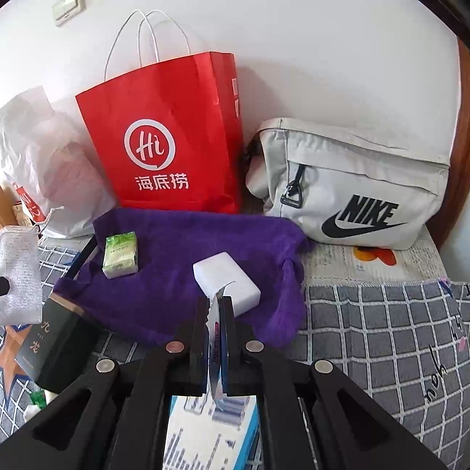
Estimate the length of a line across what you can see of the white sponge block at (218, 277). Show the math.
Physical size: about 8.5 cm
Edges: (203, 259), (248, 310)
Size in pixels = sqrt((248 - 203)^2 + (310 - 259)^2) = 68 px
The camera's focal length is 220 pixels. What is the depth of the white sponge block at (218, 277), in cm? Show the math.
Distance = focal length * physical size / size in pixels = 220 * 8.5 / 68 = 27.5 cm
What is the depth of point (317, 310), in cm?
24.5
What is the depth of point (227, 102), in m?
0.255
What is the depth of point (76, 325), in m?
0.220
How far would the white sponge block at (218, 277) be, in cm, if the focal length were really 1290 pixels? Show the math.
Distance = focal length * physical size / size in pixels = 1290 * 8.5 / 68 = 161.2 cm
